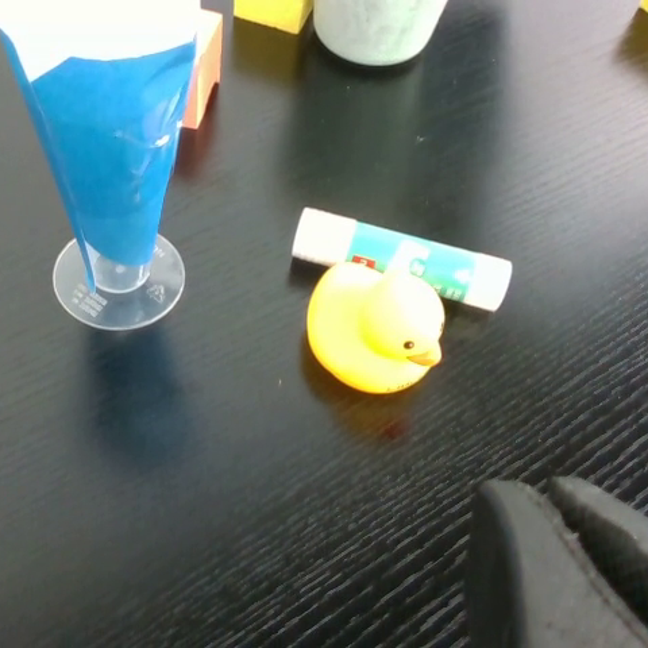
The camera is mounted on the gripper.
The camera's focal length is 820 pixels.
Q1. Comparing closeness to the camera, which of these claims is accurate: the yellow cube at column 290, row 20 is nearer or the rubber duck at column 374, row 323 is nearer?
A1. the rubber duck is nearer

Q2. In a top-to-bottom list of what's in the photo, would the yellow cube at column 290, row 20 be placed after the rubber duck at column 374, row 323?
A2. no

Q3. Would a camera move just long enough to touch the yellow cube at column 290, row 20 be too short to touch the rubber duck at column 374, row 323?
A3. no

